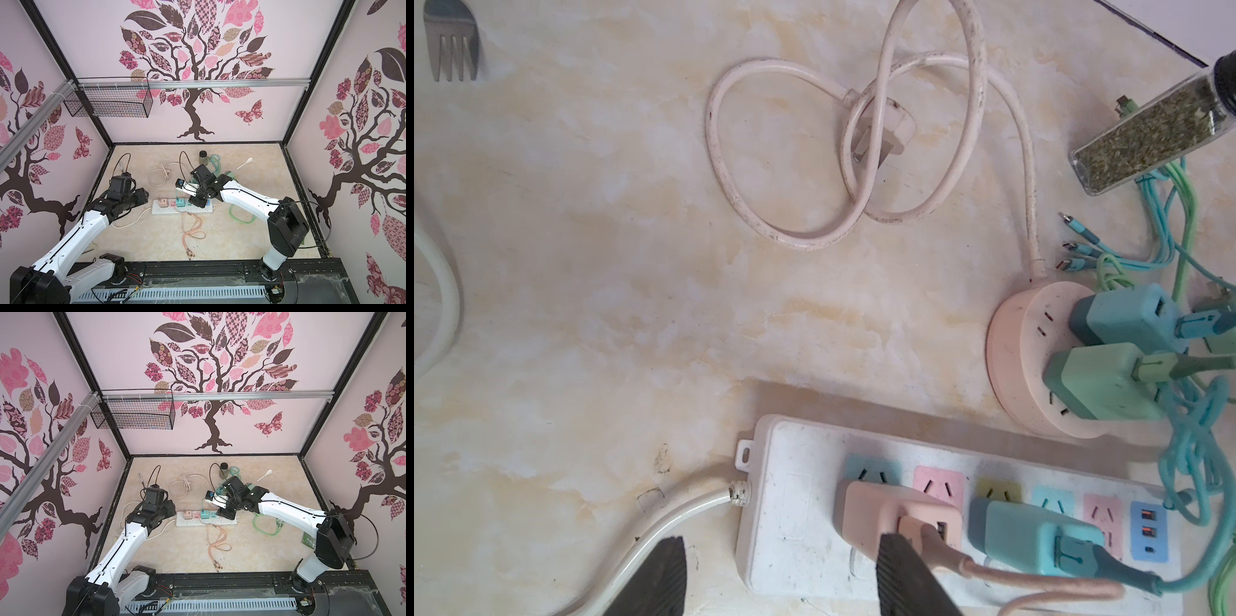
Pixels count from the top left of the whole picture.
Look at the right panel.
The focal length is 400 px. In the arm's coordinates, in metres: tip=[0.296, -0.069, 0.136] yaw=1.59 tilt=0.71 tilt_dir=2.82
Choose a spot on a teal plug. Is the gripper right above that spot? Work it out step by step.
Teal plug: at (1028, 538)
Going straight down, the gripper lands at: (712, 488)
Error right in the picture ≈ 0.144 m
Error up in the picture ≈ -0.022 m
Picture right, in the arm's axes = (cos(yaw), sin(yaw)) = (cos(1.59), sin(1.59)) = (-0.019, 1.000)
Picture up, in the arm's axes = (-sin(yaw), cos(yaw)) = (-1.000, -0.019)
Move = error right × picture right + error up × picture up = 0.144 × (-0.019, 1.000) + (-0.022) × (-1.000, -0.019) = (0.019, 0.144) m
New position = tip + move = (0.296, -0.069) + (0.019, 0.144) = (0.315, 0.075) m
Distance to move = √(0.019² + 0.144²) = 0.145 m
Lined up (within 0.02 m)? 0.145 ≥ 0.02, so no
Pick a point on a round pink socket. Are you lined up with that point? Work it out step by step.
Round pink socket: at (1028, 366)
Going straight down, the gripper lands at: (712, 488)
Error right in the picture ≈ 0.197 m
Error up in the picture ≈ 0.061 m
Picture right, in the arm's axes = (cos(yaw), sin(yaw)) = (cos(1.59), sin(1.59)) = (-0.019, 1.000)
Picture up, in the arm's axes = (-sin(yaw), cos(yaw)) = (-1.000, -0.019)
Move = error right × picture right + error up × picture up = 0.197 × (-0.019, 1.000) + 0.061 × (-1.000, -0.019) = (-0.065, 0.196) m
New position = tip + move = (0.296, -0.069) + (-0.065, 0.196) = (0.231, 0.127) m
Distance to move = √((-0.065)² + 0.196²) = 0.206 m
Lined up (within 0.02 m)? 0.206 ≥ 0.02, so no
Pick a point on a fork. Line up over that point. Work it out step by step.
Fork: at (451, 37)
Going straight down, the gripper lands at: (712, 488)
Error right in the picture ≈ -0.142 m
Error up in the picture ≈ 0.217 m
Picture right, in the arm's axes = (cos(yaw), sin(yaw)) = (cos(1.59), sin(1.59)) = (-0.019, 1.000)
Picture up, in the arm's axes = (-sin(yaw), cos(yaw)) = (-1.000, -0.019)
Move = error right × picture right + error up × picture up = -0.142 × (-0.019, 1.000) + 0.217 × (-1.000, -0.019) = (-0.214, -0.146) m
New position = tip + move = (0.296, -0.069) + (-0.214, -0.146) = (0.082, -0.215) m
Distance to move = √((-0.214)² + (-0.146)²) = 0.259 m
Lined up already (within 0.02 m)? 0.259 ≥ 0.02, so no
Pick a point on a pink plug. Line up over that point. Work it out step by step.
Pink plug: at (879, 514)
Going straight down, the gripper lands at: (712, 488)
Error right in the picture ≈ 0.061 m
Error up in the picture ≈ -0.004 m
Picture right, in the arm's axes = (cos(yaw), sin(yaw)) = (cos(1.59), sin(1.59)) = (-0.019, 1.000)
Picture up, in the arm's axes = (-sin(yaw), cos(yaw)) = (-1.000, -0.019)
Move = error right × picture right + error up × picture up = 0.061 × (-0.019, 1.000) + (-0.004) × (-1.000, -0.019) = (0.003, 0.061) m
New position = tip + move = (0.296, -0.069) + (0.003, 0.061) = (0.299, -0.008) m
Distance to move = √(0.003² + 0.061²) = 0.061 m
Lined up already (within 0.02 m)? 0.061 ≥ 0.02, so no
